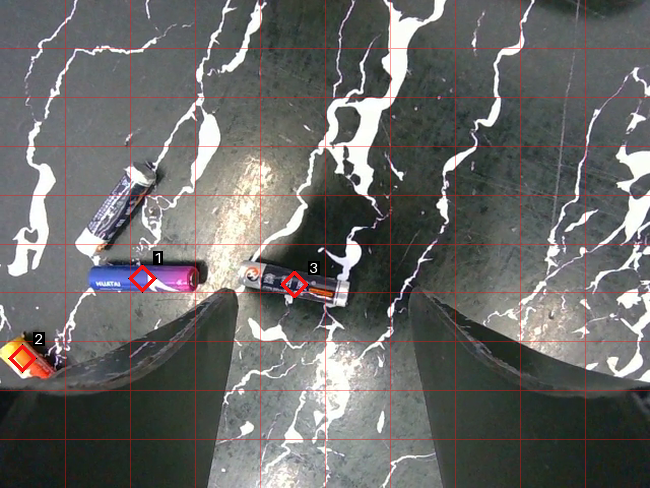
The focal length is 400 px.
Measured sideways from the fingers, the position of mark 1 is 71 mm to the left.
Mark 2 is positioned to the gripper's left.
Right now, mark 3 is 12 mm from the gripper tips.
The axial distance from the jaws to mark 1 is 10 mm.
